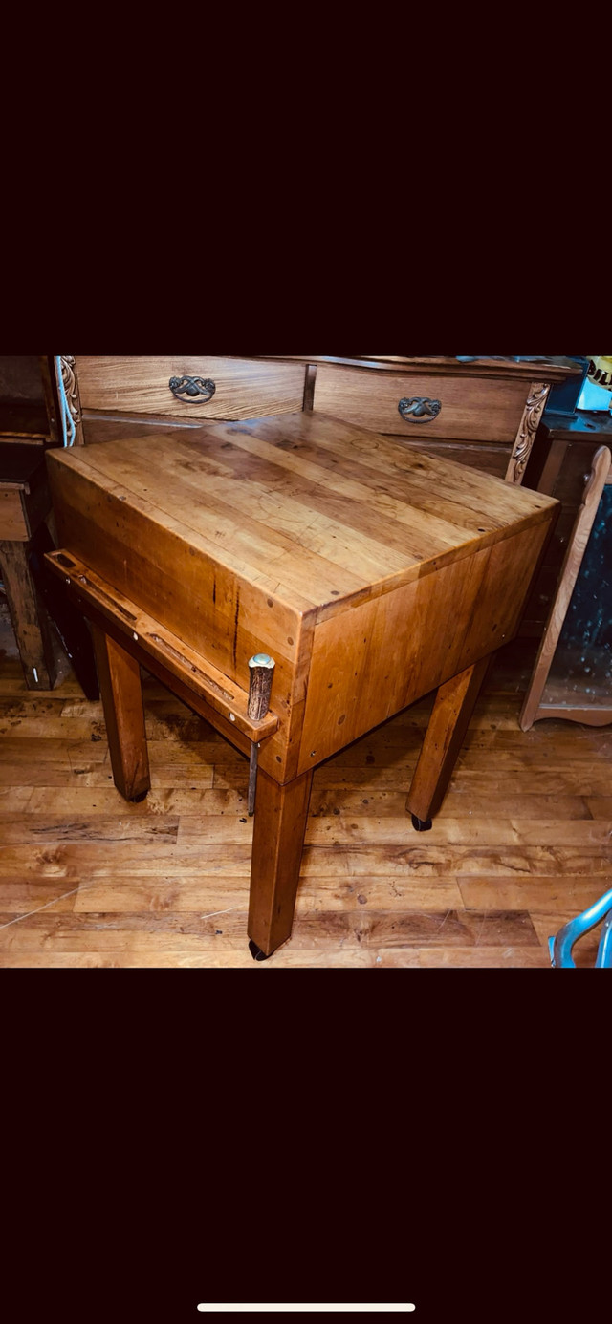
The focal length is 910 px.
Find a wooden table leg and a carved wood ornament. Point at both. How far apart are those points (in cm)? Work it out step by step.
Wooden table leg: at (275, 860), depth ≈ 173.6 cm
Carved wood ornament: at (528, 431), depth ≈ 232.8 cm
Gap in the image plane ≈ 114.7 cm
Depth gap = 232.8 − 173.6 = 59.2 cm
Distance = √(gap in the image plane² + depth gap²) = √(114.7² + 59.2²) = 129.1 cm
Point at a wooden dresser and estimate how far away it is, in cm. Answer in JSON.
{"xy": [332, 387], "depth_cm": 226.7}
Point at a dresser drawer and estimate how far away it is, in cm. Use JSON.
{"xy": [189, 387], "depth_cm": 222.1}
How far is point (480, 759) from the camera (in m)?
2.61
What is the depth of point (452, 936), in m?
2.07
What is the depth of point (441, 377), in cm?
225.3
